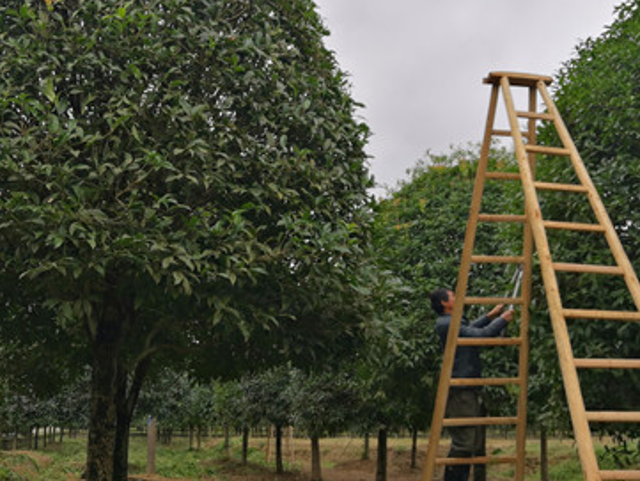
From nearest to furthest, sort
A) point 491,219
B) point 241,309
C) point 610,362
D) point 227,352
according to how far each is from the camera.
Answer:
point 610,362 < point 491,219 < point 241,309 < point 227,352

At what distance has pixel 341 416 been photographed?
2167 cm

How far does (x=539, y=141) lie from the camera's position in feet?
31.0

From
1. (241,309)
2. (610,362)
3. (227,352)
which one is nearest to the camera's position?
(610,362)

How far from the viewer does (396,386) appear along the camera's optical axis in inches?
581

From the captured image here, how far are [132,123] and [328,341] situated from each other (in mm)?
3299

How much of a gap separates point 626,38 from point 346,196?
420 cm

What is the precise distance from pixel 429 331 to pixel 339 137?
21.7 ft

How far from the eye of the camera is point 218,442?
5580 cm

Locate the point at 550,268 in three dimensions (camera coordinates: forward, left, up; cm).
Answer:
(443, -136, -16)

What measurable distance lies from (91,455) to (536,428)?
38.9 ft

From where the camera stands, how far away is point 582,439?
147 inches

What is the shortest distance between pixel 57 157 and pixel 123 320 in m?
2.61

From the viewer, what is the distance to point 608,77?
845 centimetres

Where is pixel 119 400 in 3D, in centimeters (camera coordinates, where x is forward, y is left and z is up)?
(1101, 299, -237)

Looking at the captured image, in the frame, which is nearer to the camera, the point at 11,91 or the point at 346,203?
the point at 11,91

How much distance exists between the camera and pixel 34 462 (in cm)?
3457

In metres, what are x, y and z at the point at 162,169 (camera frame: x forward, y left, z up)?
(6.73, 1.46, 0.65)

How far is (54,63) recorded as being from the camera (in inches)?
249

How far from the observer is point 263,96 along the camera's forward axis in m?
7.36

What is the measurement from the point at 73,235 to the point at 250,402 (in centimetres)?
2454

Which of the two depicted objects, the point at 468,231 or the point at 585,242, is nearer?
the point at 468,231

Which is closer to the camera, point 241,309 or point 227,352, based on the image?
point 241,309
